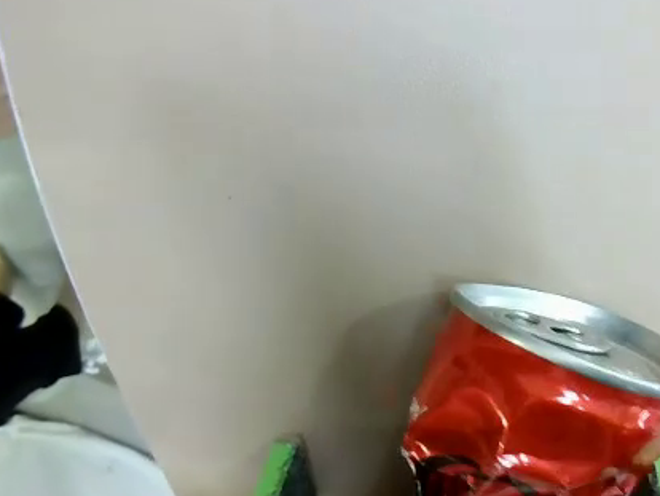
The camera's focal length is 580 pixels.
When you look at this picture and think about how far things are from the camera, which would you say is nearer, pixel (66, 240) or pixel (600, 458)?
=> pixel (600, 458)
Give the depth of pixel (372, 340) relative to the camera.
=> 5.4 inches
In this picture, how far from the camera is pixel (396, 307)?
=> 5.2 inches
From this vantage point, how far off is pixel (514, 176)?
=> 4.8 inches
For my depth test, please say which of pixel (78, 90) and pixel (15, 270) is the farther object.
=> pixel (15, 270)
For the log: distance between pixel (514, 176) and pixel (78, 90)?
=> 4.1 inches
